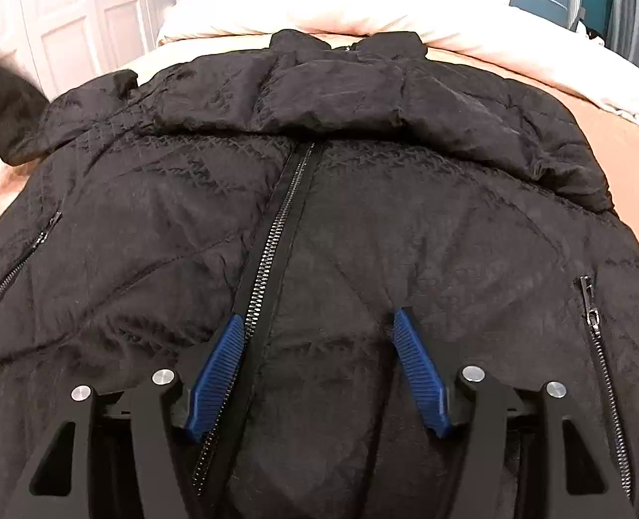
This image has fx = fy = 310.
### What's the depth of the surface at (245, 289) in this frame? Roughly is fine. Answer in a sentence.
The camera is separated from the surface at (245, 289) by 12 centimetres.

### Which is farther away in this picture, the surface at (302, 411) or the surface at (370, 82)? Answer in a sentence.
Of the surface at (302, 411) and the surface at (370, 82), the one farther from the camera is the surface at (370, 82).

### The surface at (94, 210) and the surface at (106, 80): how much farther off is the second one? Roughly is fine. Answer in a sentence.
Taking the surface at (94, 210) as the reference, the surface at (106, 80) is farther away by 10 centimetres.

